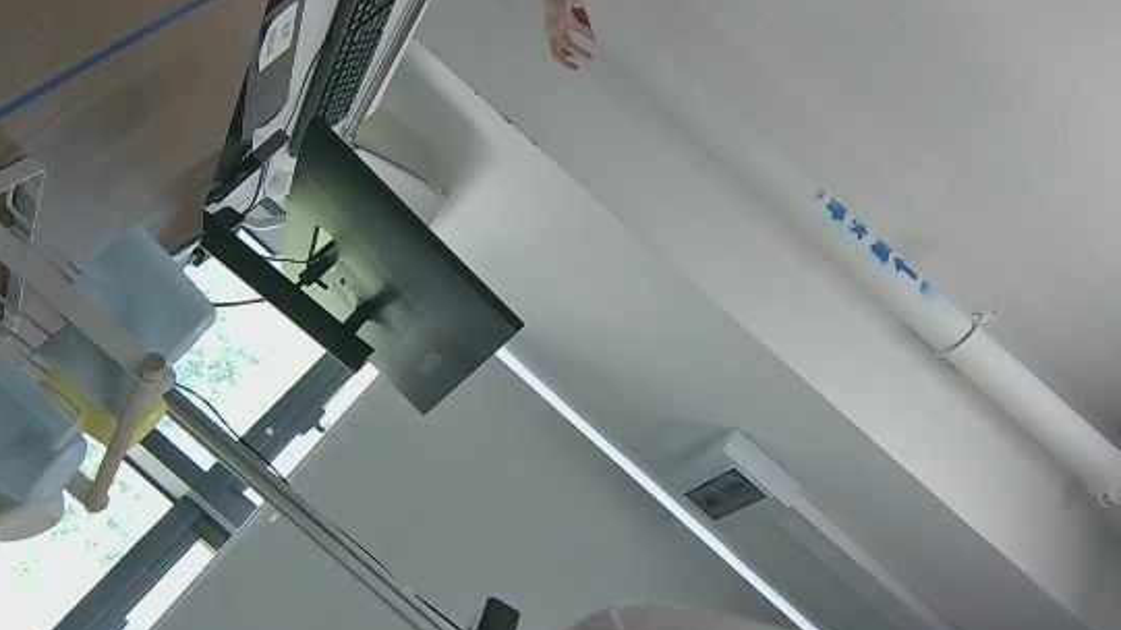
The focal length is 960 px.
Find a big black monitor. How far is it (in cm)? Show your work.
Pixel: (371, 284)
Opposite edges: (288, 209), (460, 383)
Span in pixels = √((460 − 288)² + (383 − 209)²) = 245 px
Physical span ≈ 31.1 cm
Depth = focal length × physical span ÷ span in pixels = 960 × 31.1 ÷ 245 = 121.9 cm
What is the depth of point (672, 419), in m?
2.754
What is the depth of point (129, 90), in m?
0.711
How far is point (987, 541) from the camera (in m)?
2.387
